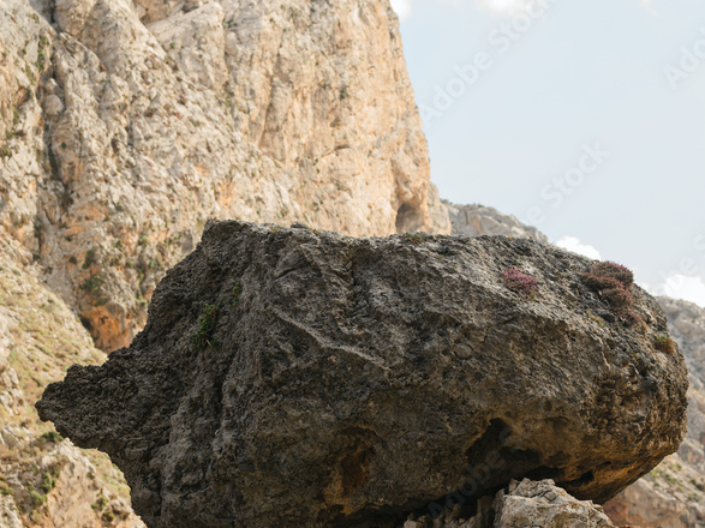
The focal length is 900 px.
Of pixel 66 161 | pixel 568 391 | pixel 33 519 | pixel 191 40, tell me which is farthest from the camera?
pixel 191 40

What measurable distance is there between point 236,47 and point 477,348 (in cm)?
5367

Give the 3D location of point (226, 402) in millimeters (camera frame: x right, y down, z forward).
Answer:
(-2891, 3195, 21015)

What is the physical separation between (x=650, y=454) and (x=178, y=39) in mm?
52309

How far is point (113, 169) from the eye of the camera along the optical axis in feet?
184

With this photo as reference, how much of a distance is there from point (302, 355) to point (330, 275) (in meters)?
2.12

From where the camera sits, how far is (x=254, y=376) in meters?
20.3

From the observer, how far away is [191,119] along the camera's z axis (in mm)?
62047

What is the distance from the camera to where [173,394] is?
23.4m

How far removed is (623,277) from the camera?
23.0 m

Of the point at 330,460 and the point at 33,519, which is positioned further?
the point at 33,519

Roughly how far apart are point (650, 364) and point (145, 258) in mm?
39026

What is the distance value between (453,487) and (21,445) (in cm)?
2396

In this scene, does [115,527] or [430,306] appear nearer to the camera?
[430,306]

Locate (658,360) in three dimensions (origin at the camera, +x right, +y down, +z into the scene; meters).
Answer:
(7.43, 2.35, 21.50)

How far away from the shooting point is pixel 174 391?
23.4 metres

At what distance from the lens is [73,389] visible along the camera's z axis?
77.9 ft

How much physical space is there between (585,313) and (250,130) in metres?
50.2

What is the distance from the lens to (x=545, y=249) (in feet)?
76.5

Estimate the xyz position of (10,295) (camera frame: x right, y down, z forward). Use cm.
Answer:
(-1741, 161, 4702)

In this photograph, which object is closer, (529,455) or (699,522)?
(529,455)

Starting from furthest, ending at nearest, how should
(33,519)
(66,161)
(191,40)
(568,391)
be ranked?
(191,40), (66,161), (33,519), (568,391)

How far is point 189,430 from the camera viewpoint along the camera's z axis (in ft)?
71.6
